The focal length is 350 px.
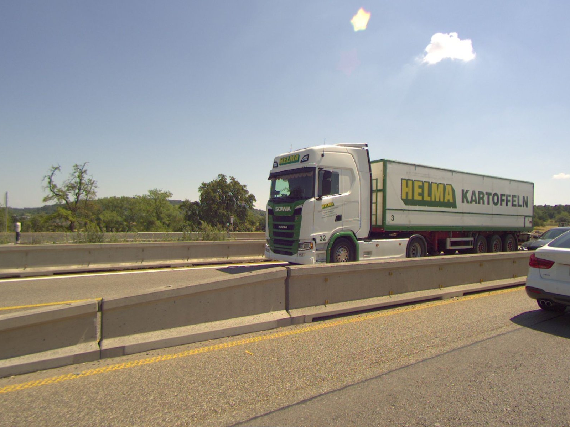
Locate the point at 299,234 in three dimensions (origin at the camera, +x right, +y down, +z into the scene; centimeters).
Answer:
(46, 66, 1141)

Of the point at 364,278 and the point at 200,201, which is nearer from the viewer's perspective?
the point at 364,278

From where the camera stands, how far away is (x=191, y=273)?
10.1m

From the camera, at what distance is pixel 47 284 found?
816 centimetres

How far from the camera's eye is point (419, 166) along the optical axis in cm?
1325

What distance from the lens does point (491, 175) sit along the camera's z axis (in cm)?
1627

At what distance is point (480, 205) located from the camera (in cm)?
1576

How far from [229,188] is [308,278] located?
193ft

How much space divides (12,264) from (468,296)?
10.8 m

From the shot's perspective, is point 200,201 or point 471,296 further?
point 200,201

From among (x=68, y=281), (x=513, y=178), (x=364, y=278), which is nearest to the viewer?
(x=364, y=278)

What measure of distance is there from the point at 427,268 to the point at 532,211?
15359 mm

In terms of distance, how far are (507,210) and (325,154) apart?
37.4 ft

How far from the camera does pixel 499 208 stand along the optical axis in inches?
658

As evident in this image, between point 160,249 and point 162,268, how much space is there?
608 millimetres

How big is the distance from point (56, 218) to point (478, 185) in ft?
152

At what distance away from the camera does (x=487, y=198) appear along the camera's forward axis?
52.5ft

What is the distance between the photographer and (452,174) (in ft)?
47.7

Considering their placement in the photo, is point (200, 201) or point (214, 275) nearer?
point (214, 275)

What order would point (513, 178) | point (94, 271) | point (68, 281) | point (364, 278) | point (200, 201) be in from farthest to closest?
point (200, 201), point (513, 178), point (94, 271), point (68, 281), point (364, 278)

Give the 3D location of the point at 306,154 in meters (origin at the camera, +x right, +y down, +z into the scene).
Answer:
(0.70, -1.81, 11.34)

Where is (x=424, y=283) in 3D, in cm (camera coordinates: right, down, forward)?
(269, 131, 696)

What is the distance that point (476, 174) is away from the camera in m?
15.6
